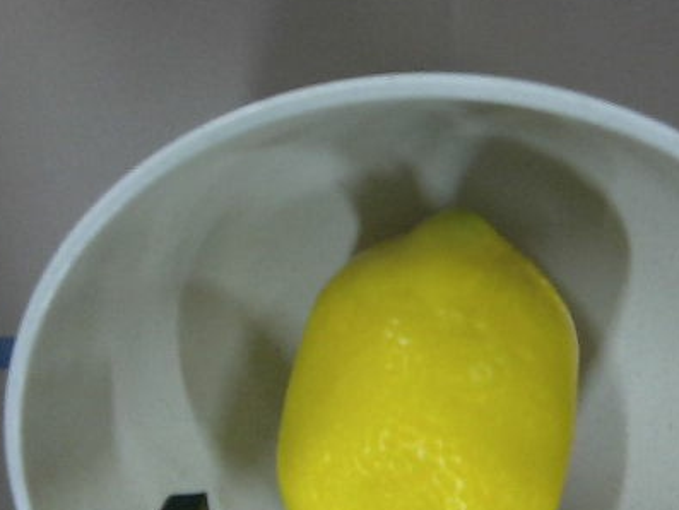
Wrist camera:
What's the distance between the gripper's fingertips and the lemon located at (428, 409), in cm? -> 3.0 centimetres.
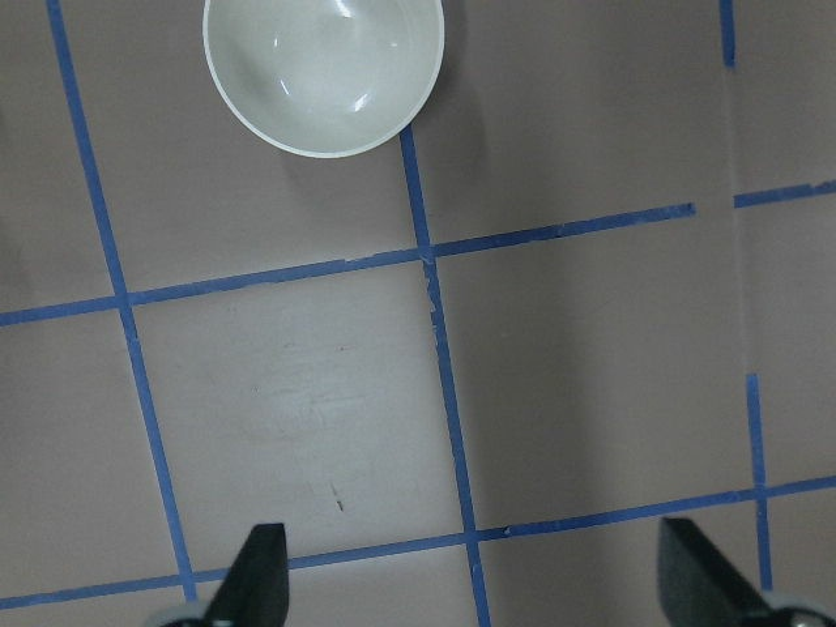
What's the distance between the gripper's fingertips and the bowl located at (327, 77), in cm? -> 37.8 centimetres.
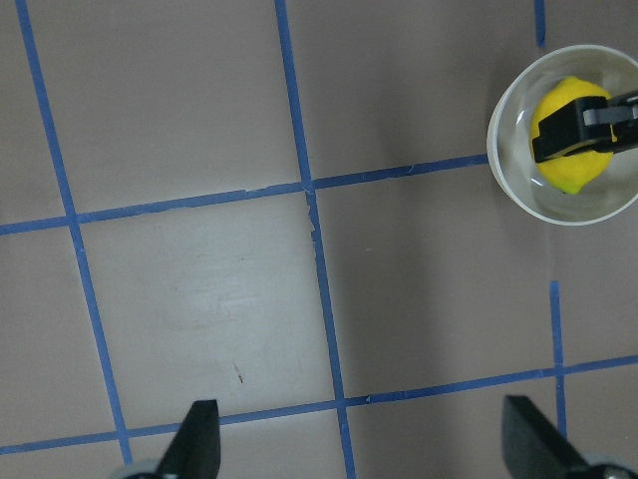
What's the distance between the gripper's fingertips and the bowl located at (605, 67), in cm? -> 39.4 centimetres.
